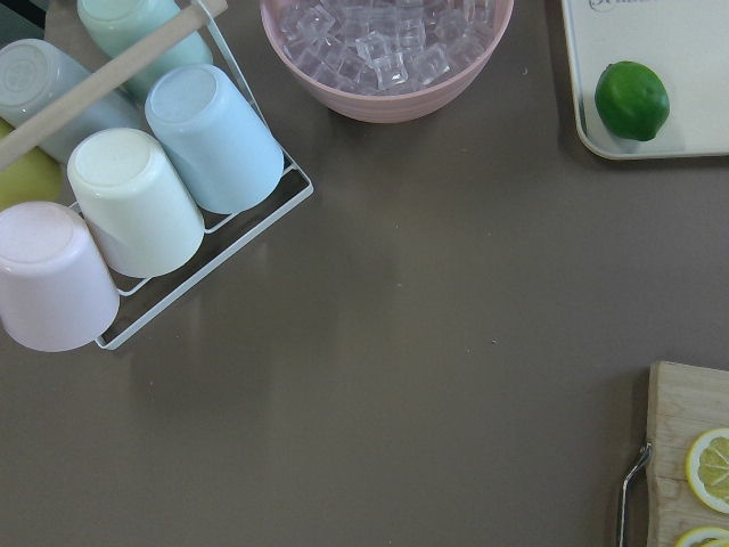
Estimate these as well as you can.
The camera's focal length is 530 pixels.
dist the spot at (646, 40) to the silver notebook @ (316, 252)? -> I don't see the silver notebook anywhere in the frame.
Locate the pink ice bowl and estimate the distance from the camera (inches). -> (388, 45), 17.1 inches
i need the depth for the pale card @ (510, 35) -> No pale card in view, so I can't say.
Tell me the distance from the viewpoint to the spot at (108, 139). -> 12.9 inches
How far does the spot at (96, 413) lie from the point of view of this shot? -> 17.6 inches
